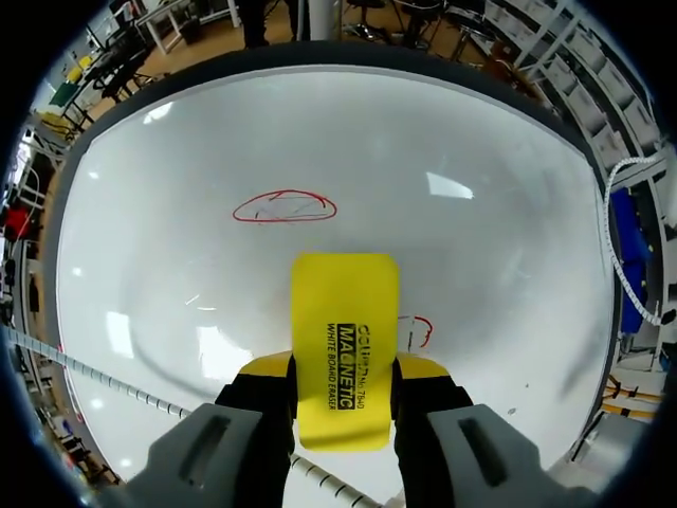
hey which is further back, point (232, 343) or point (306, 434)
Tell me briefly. Point (232, 343) is the more distant one.
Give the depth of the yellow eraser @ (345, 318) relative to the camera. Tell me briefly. Approximately 3.9 inches.
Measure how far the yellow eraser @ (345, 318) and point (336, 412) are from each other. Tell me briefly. Roughly 1.9 inches.
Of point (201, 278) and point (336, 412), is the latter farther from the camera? nope
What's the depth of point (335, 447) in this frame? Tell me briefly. Around 3.4 inches.
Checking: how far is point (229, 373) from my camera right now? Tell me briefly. Depth: 4.6 inches.
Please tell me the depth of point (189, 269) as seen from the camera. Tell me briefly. About 4.9 inches from the camera.
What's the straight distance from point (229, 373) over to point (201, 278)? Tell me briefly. They're about 2.5 inches apart.
